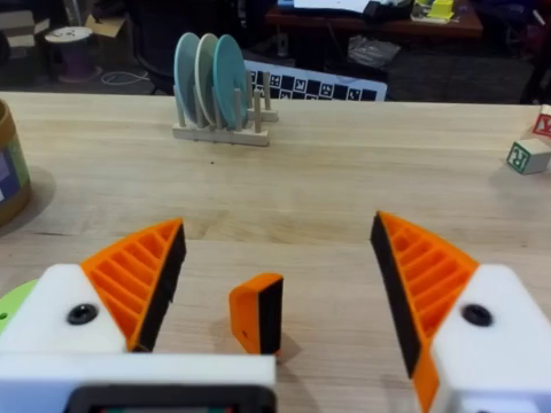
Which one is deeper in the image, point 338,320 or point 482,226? Point 482,226.
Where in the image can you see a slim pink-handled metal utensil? Slim pink-handled metal utensil not visible.
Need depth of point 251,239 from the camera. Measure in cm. 40.7 cm.
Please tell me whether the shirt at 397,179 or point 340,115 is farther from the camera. Not in this picture.
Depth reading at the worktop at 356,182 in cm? 48.1 cm.
